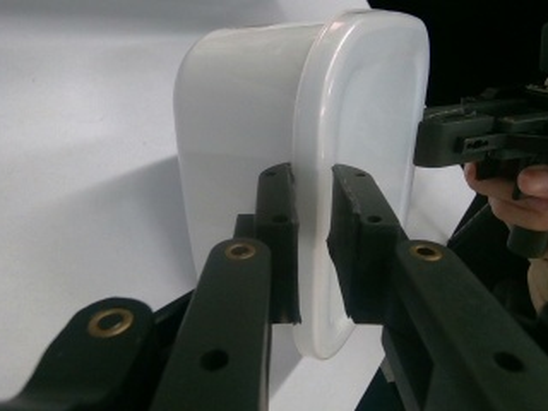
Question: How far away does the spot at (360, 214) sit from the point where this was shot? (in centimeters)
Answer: Estimated at 9 cm.

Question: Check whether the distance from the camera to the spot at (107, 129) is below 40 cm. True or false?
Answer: True.

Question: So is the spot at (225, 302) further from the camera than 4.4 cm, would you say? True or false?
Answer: True.

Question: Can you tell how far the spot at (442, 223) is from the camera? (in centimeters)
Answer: Roughly 40 cm.

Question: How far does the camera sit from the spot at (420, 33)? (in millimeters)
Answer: It's 167 mm away.

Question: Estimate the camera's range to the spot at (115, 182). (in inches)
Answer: I'd estimate 7 in.

